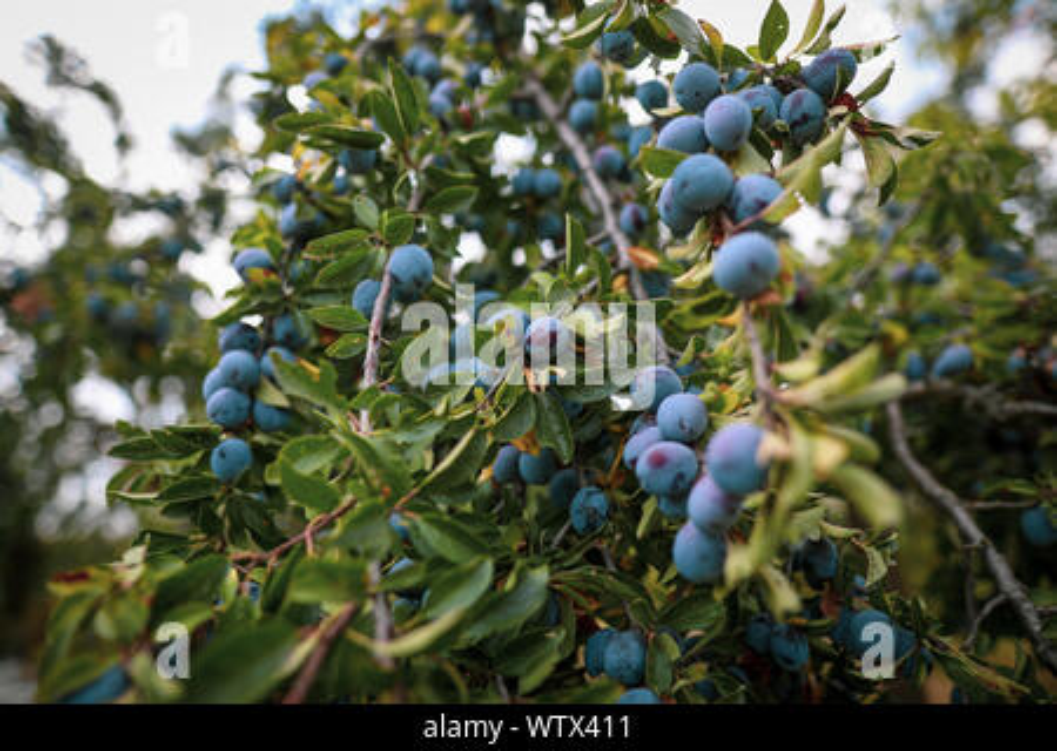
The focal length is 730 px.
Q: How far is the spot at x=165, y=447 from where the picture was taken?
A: I'd estimate 248 millimetres.
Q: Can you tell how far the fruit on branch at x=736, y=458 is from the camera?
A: About 142 millimetres.
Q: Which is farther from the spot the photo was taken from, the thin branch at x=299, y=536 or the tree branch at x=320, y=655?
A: My answer is the thin branch.
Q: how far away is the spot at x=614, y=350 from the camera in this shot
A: 211 millimetres, roughly.
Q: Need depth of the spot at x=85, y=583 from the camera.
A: The spot at x=85, y=583 sits about 149 millimetres away.
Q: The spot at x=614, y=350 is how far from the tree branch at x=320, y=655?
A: Somewhere around 114 millimetres.
